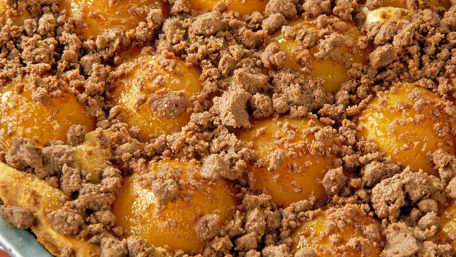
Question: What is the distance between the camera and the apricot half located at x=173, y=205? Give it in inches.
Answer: 15.1 inches, roughly.

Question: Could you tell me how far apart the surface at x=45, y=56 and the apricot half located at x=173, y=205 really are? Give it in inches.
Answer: Somewhere around 3.8 inches.

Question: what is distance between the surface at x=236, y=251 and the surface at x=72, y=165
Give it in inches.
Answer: Around 3.2 inches.

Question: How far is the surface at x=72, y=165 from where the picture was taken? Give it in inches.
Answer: Estimated at 15.5 inches.

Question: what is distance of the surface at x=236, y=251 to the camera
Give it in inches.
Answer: The camera is 15.0 inches from the surface at x=236, y=251.

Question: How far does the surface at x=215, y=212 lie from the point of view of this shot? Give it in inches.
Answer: 15.1 inches from the camera.

